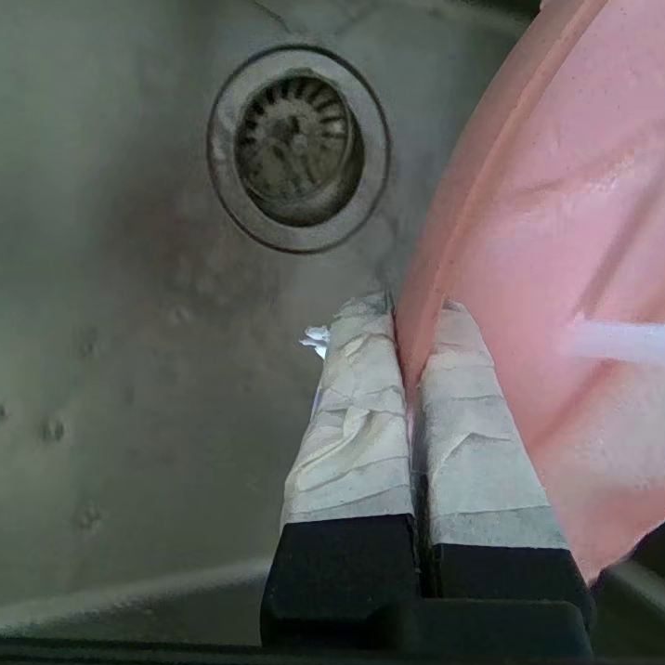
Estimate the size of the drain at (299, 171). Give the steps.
Physical span ≈ 10.7 cm
Edges: (299, 49), (299, 252)
Span in the image = 252 - 49 = 203 px
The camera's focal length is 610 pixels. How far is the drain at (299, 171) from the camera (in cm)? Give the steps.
Depth = focal length * physical span / span in the image = 610 * 10.7 / 203 = 32.2 cm
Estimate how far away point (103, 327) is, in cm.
29.6
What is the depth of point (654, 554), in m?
0.414
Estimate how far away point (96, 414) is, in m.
0.302
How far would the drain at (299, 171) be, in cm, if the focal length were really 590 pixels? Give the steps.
Depth = focal length * physical span / span in the image = 590 * 10.7 / 203 = 31.1 cm
